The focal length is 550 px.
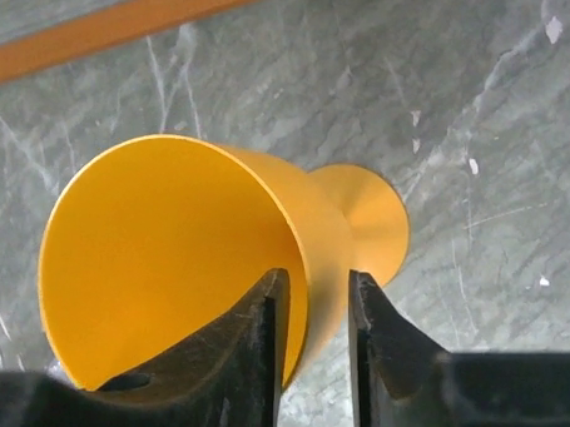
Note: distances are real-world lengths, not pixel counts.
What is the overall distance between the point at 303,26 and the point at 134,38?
0.102 meters

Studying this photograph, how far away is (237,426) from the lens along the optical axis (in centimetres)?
8.4

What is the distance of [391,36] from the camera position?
0.927ft

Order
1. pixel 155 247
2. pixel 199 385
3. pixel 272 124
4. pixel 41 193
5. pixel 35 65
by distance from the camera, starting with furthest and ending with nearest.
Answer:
1. pixel 41 193
2. pixel 35 65
3. pixel 272 124
4. pixel 155 247
5. pixel 199 385

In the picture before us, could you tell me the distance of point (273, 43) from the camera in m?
0.310

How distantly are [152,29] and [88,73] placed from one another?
0.070 metres

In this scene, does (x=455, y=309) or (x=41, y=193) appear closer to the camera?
(x=455, y=309)

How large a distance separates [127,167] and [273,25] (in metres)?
0.180

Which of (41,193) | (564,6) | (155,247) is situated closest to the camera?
(155,247)

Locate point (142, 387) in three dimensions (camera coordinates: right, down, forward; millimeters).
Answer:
(-19, 23, 74)

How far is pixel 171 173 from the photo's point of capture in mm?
172

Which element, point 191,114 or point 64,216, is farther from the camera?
point 191,114

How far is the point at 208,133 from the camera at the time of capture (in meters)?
0.330

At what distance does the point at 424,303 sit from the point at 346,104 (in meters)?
0.115

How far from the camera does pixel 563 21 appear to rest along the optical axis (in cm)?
24.9

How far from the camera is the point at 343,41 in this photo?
0.962 feet

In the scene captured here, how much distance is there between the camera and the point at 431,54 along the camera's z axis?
0.901 feet

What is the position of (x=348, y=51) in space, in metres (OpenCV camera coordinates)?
(0.035, -0.087, 0.292)

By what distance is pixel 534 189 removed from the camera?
257 millimetres

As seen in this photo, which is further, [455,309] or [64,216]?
[455,309]

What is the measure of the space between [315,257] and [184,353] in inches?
2.28

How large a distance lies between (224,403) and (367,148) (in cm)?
23.0

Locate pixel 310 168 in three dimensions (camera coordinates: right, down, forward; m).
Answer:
(0.015, -0.025, 0.305)
